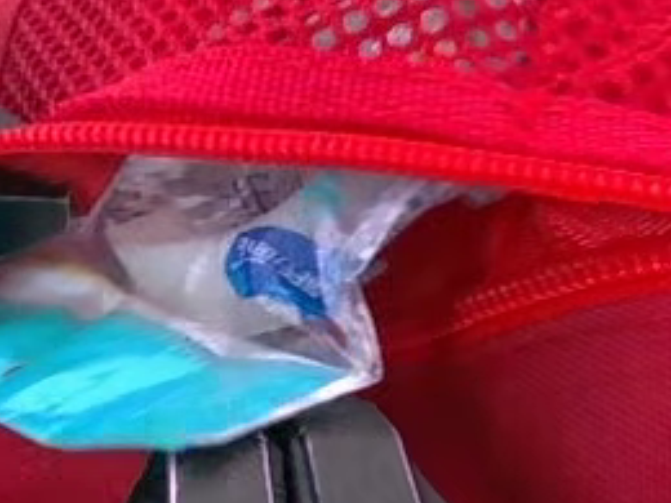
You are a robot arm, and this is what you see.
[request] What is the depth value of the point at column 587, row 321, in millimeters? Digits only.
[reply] 103
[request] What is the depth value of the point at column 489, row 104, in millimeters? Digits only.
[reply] 101
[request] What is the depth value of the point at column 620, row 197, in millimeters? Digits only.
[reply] 96
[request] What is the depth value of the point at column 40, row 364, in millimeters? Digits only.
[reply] 96
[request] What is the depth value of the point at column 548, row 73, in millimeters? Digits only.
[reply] 117
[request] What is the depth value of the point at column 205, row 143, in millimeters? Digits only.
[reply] 94
